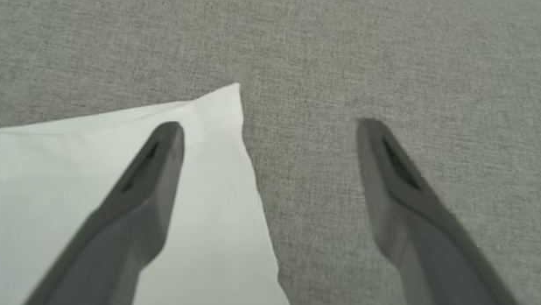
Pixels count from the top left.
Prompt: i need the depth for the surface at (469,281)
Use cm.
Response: 6.9 centimetres

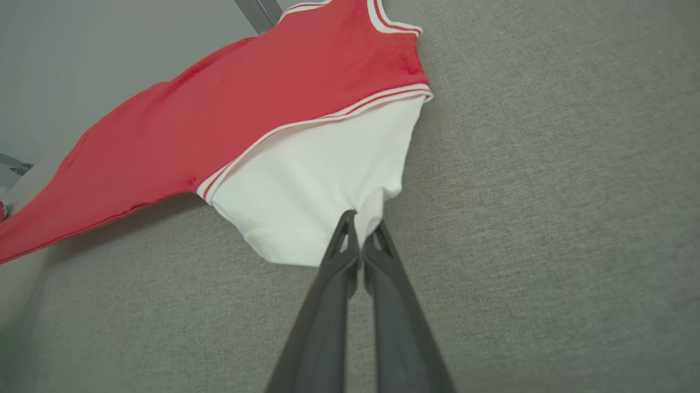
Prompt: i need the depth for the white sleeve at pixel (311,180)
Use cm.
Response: 17.2 centimetres

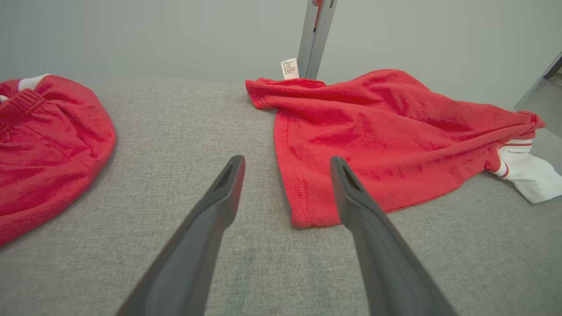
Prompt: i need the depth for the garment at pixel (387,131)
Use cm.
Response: 26.2 centimetres

